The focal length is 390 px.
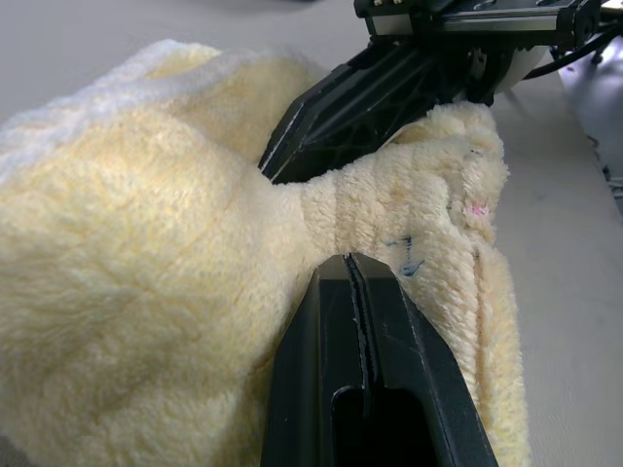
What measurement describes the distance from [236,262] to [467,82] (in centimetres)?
11.2

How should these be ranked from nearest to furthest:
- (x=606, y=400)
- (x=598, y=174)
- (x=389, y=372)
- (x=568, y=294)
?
1. (x=389, y=372)
2. (x=606, y=400)
3. (x=568, y=294)
4. (x=598, y=174)

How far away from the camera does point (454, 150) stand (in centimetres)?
11.0

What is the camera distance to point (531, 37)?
10.9 centimetres

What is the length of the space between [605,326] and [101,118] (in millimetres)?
140

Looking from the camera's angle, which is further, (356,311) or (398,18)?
(398,18)

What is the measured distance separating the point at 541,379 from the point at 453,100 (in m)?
0.093

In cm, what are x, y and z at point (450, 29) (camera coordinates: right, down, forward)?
(4.3, -6.5, 11.8)

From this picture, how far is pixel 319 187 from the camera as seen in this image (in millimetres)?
109

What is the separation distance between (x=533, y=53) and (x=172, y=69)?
126mm

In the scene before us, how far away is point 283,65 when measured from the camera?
0.126 m

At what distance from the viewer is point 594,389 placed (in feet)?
0.316

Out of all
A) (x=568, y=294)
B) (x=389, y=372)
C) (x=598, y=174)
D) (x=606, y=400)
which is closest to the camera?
(x=389, y=372)

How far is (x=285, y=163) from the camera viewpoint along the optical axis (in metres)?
0.109

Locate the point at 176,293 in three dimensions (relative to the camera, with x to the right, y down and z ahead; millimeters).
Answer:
(-22, 9, 63)

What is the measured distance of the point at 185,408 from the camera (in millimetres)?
62

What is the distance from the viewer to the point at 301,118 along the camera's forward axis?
4.57 inches

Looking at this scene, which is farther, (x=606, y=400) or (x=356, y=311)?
(x=606, y=400)

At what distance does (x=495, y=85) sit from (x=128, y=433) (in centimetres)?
14.9

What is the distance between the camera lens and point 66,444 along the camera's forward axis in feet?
0.198

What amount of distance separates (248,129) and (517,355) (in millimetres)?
91

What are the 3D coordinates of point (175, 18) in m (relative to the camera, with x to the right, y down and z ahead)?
(-0.093, -0.149, 0.258)
